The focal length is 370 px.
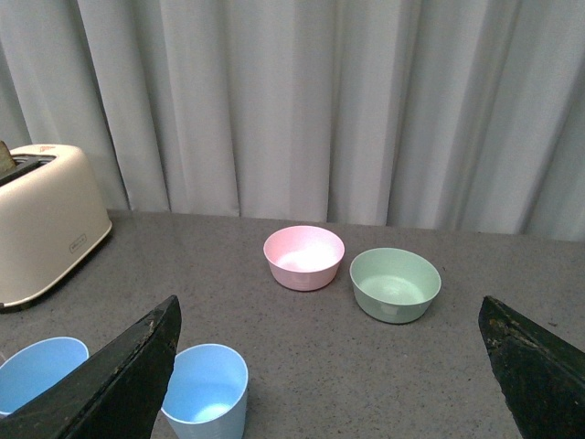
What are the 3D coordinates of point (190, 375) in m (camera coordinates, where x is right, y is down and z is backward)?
(-0.097, 0.144, -0.343)

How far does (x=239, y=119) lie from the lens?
2.060 feet

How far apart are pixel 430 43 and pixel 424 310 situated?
39.8 cm

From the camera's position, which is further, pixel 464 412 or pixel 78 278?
pixel 78 278

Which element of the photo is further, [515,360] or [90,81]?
[90,81]

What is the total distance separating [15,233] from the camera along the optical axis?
18.11 inches

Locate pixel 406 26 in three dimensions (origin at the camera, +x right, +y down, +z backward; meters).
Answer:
(0.161, -0.282, -0.514)

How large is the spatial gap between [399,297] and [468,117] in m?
0.313

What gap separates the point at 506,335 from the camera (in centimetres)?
8.7

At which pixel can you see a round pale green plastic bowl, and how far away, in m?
[394,284], 0.527 m

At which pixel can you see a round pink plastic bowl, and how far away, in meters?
[303, 258], 0.588 meters

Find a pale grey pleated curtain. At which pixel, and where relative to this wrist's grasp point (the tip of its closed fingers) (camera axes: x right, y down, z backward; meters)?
(302, 101), offset (0.006, -0.216, -0.472)

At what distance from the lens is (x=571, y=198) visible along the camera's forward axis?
24.87 inches

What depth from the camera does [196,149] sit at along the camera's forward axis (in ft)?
2.104

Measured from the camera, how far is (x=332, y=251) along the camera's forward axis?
0.567 metres

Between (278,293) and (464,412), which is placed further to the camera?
(278,293)

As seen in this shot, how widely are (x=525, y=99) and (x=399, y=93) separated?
20.1 cm

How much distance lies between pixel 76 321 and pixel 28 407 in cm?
49.0

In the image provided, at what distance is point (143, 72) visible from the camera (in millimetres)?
595

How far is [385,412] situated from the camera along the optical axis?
1.192 ft
